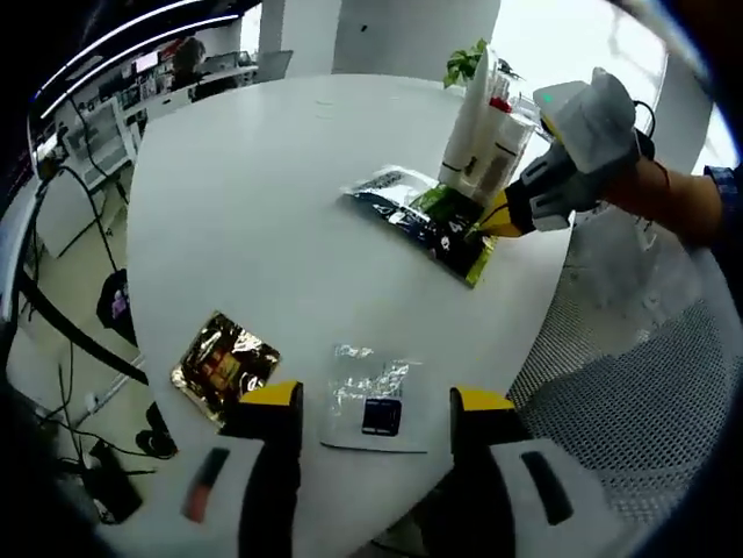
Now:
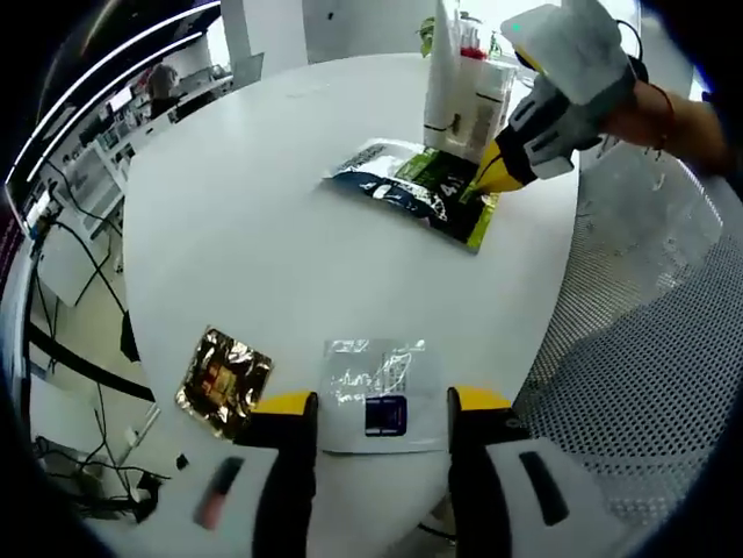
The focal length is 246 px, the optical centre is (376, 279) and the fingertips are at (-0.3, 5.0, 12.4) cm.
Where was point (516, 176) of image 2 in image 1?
[517, 225]
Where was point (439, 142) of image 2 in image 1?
[453, 181]
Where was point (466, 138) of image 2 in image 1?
[477, 181]
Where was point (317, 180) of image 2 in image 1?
[337, 195]
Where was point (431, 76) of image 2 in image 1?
[458, 119]
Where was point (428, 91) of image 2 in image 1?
[453, 133]
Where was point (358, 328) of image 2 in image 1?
[360, 336]
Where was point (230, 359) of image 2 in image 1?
[236, 346]
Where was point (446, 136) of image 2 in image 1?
[460, 176]
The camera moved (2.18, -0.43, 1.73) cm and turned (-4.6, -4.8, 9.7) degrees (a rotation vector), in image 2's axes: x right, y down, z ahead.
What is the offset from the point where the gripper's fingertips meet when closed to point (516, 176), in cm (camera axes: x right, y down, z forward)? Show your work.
Same point in image 1: (517, 225)
Lens distortion: too large to triangulate
Depth ≈ 15.7 cm
Right of the camera ≈ 10.9 cm
Down from the camera ≈ -8.0 cm
Offset = (right, down, depth) − fingertips = (10.9, -8.0, 15.7) − (-0.3, 5.0, 12.4) = (11.2, -13.0, 3.3) cm
Would closing now pinch that exact spot? no
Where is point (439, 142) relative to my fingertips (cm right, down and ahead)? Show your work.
Same point in image 1: (453, 181)
Lens distortion: too large to triangulate
Depth ≈ 23.3 cm
Right of the camera ≈ 6.9 cm
Down from the camera ≈ -14.9 cm
Offset = (right, down, depth) − fingertips = (6.9, -14.9, 23.3) − (-0.3, 5.0, 12.4) = (7.2, -19.9, 10.9) cm
Would closing now pinch that exact spot? no
